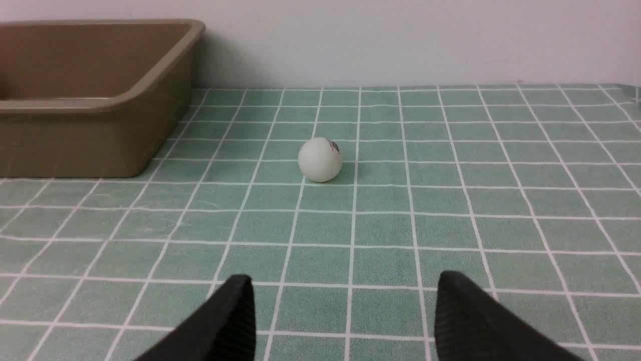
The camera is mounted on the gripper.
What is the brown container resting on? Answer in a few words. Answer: The green gridded surface
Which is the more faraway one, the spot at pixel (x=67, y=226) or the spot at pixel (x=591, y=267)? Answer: The spot at pixel (x=67, y=226).
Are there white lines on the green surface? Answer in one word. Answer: Yes
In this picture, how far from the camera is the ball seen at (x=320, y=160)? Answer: Approx. 401 mm.
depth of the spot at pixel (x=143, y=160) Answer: Approx. 442 mm.
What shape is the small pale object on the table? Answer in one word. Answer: Round
